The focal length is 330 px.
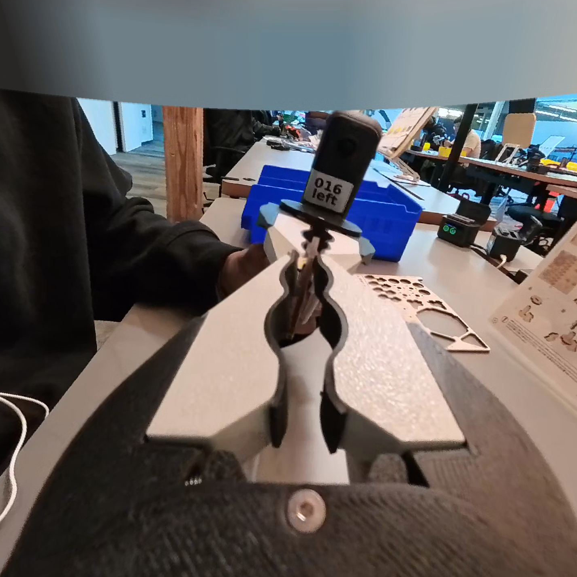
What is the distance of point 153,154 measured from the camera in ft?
15.450

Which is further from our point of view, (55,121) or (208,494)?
(55,121)

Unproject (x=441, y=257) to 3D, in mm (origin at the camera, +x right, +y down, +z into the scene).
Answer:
(301, -61, 619)

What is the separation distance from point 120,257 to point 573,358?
482 millimetres

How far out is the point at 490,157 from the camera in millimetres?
3041

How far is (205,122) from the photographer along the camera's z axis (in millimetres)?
2240

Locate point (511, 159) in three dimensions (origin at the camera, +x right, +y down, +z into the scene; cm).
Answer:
(175.9, -101.4, 244.9)

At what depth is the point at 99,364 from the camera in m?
0.284

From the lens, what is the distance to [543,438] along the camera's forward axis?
0.855ft

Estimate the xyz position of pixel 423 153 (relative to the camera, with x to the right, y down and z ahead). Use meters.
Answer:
(1.709, -1.701, 3.981)

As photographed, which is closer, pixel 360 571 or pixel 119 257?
pixel 360 571

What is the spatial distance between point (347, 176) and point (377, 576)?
0.266m

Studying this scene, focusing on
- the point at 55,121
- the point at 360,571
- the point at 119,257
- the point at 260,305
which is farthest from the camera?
the point at 119,257

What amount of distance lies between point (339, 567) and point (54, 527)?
0.045m

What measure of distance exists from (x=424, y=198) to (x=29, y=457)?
1084mm

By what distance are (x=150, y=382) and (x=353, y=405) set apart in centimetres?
4.6

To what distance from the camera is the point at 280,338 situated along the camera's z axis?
0.110 meters

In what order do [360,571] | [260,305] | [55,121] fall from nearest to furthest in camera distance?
[360,571] → [260,305] → [55,121]

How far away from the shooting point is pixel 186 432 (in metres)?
0.067

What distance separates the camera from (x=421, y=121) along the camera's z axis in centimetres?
113.0

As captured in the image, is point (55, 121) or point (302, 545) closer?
point (302, 545)

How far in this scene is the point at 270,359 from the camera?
82 millimetres
